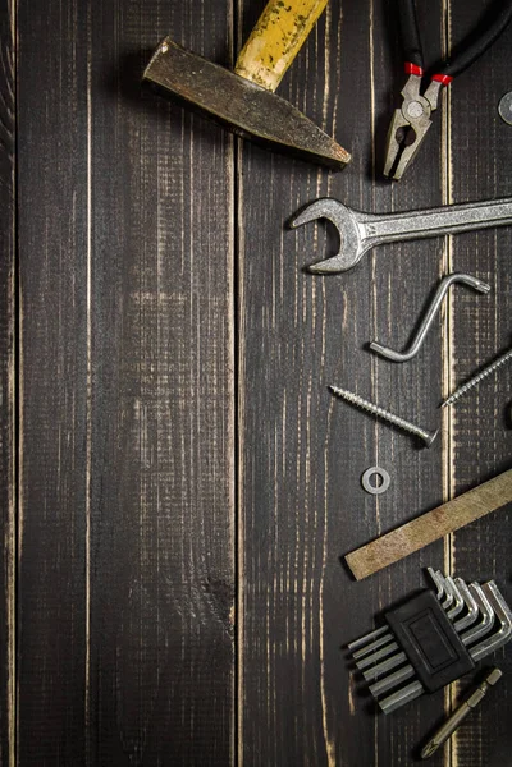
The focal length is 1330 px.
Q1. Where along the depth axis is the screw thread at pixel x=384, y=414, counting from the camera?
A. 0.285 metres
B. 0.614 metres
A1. B

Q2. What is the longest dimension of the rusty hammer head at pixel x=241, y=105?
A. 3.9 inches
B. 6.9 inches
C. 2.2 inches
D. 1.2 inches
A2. A

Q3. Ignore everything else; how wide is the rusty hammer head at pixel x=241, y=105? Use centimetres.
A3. 2.3 centimetres

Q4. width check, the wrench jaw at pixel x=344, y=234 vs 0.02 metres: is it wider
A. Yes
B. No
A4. A

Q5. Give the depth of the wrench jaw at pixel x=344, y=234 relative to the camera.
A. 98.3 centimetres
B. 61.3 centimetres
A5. B

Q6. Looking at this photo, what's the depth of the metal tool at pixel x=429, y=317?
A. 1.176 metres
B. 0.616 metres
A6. B

